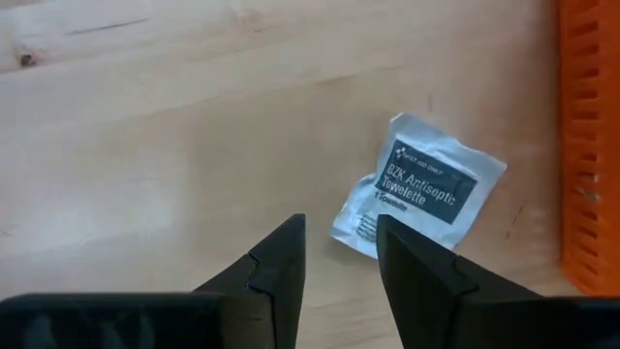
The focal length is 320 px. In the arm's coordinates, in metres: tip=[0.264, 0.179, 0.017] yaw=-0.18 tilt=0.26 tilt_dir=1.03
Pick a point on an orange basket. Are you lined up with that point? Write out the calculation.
Orange basket: at (589, 145)
Spot straight below the gripper: (336, 224)
Error right in the image ≈ 0.086 m
Error up in the image ≈ 0.030 m
Image right, in the arm's axes = (cos(yaw), sin(yaw)) = (cos(-0.18), sin(-0.18)) = (0.984, -0.179)
Image up, in the arm's axes = (-sin(yaw), cos(yaw)) = (0.179, 0.984)
Move = error right × image right + error up × image up = 0.086 × (0.984, -0.179) + 0.030 × (0.179, 0.984) = (0.090, 0.014) m
New position = tip + move = (0.264, 0.179) + (0.090, 0.014) = (0.354, 0.193) m
Distance to move = √(0.090² + 0.014²) = 0.091 m
Lined up (within 0.02 m)? 0.091 ≥ 0.02, so no
